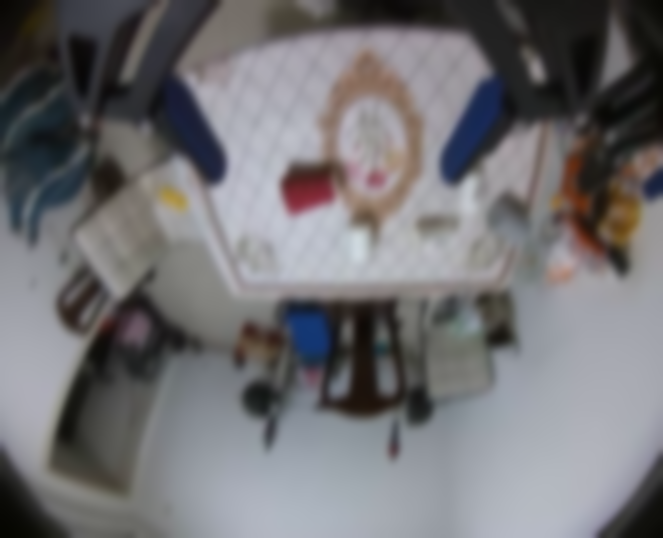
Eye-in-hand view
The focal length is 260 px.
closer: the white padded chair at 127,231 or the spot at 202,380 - The white padded chair at 127,231
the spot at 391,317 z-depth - 1.36 metres
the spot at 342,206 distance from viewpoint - 0.59 metres
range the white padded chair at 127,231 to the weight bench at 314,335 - 1.40 metres
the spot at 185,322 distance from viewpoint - 2.46 metres
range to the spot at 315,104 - 0.44 metres
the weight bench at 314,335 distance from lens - 1.81 metres
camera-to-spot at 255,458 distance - 1.68 metres
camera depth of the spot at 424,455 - 1.55 metres
